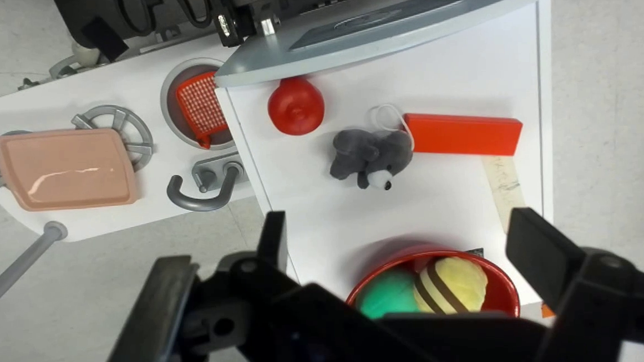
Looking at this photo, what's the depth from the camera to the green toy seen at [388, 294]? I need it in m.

0.350 meters

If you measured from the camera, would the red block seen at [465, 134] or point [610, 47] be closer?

The red block seen at [465, 134]

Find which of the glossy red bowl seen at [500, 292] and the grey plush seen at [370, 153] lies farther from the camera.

The glossy red bowl

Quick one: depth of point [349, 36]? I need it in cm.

29.6 centimeters

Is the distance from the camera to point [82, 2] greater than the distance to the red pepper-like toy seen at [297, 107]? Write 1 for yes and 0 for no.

1

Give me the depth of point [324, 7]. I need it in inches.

21.7 inches

